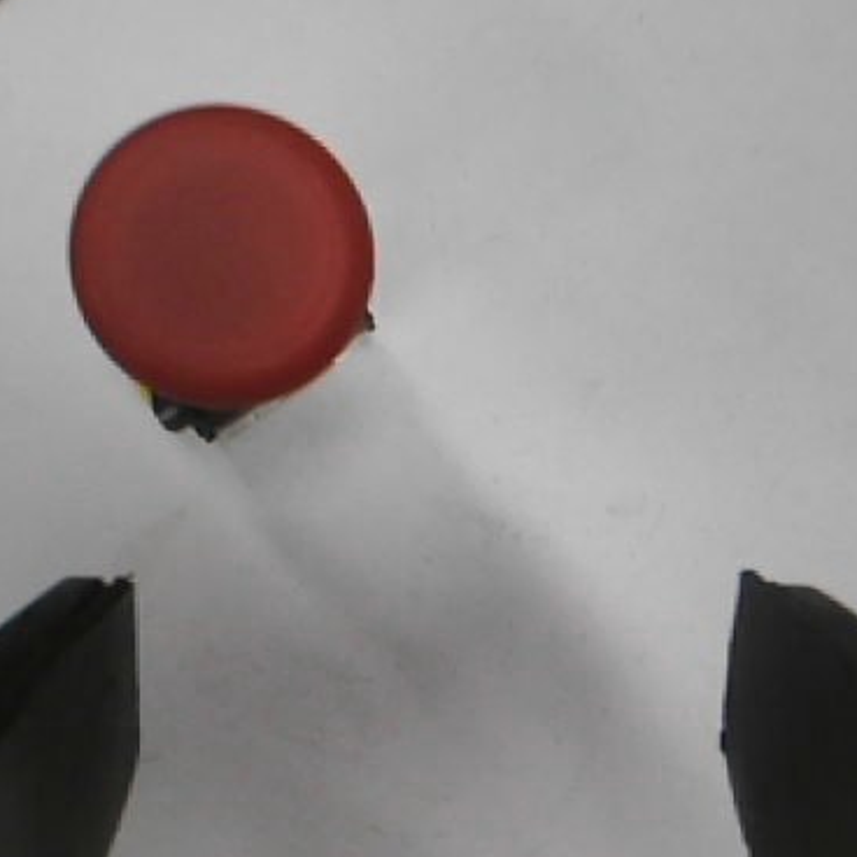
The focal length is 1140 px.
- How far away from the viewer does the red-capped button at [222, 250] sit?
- 14.5 cm
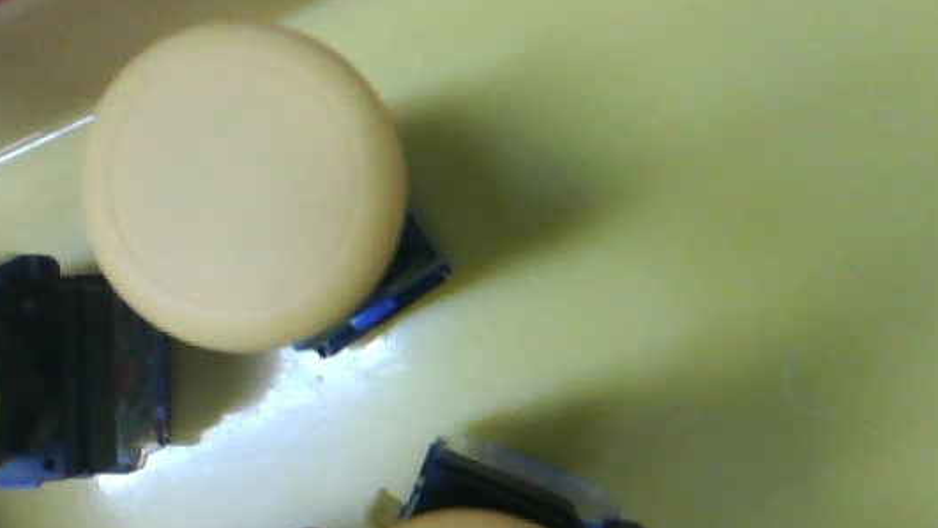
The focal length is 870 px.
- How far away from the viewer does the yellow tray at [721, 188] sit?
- 17.6 cm
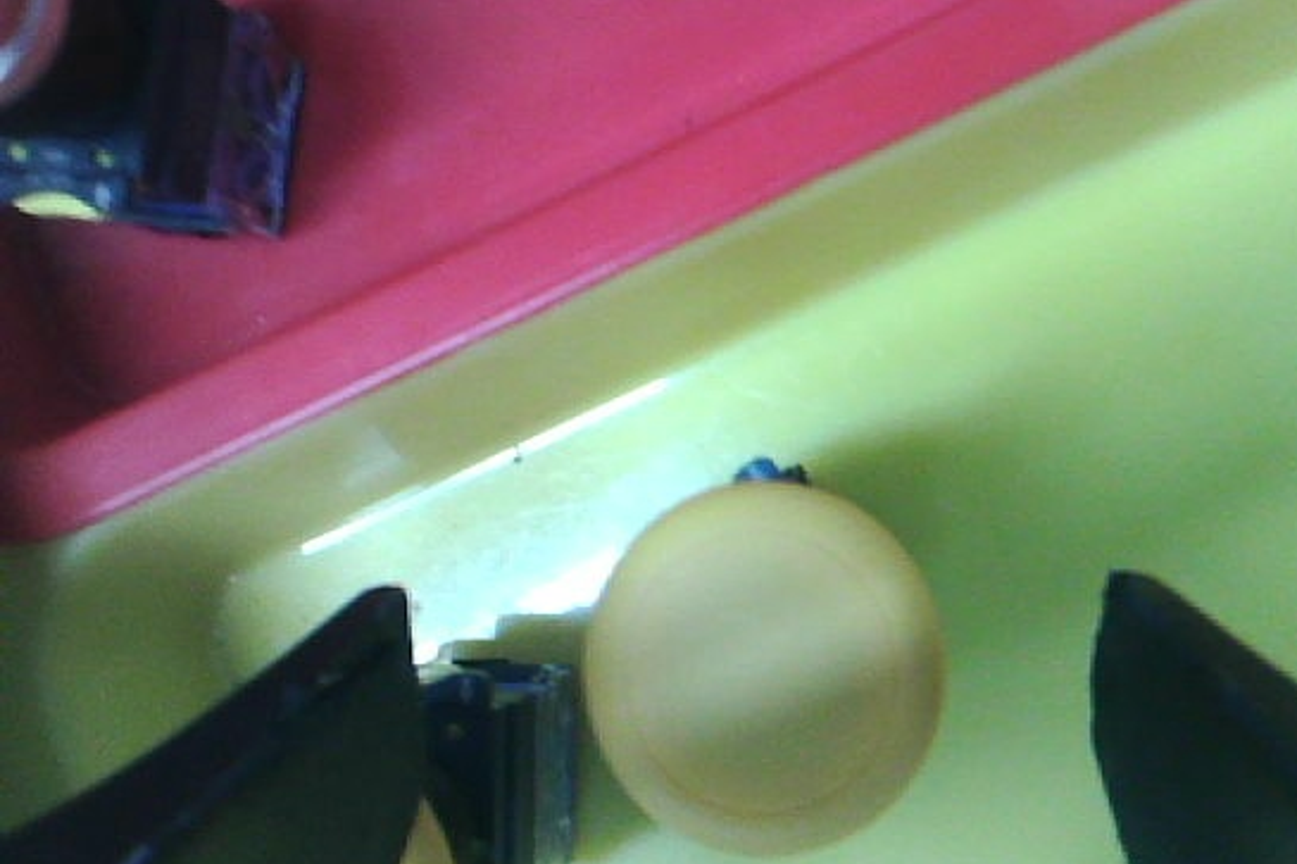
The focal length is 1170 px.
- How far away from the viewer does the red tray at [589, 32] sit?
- 21.1 cm
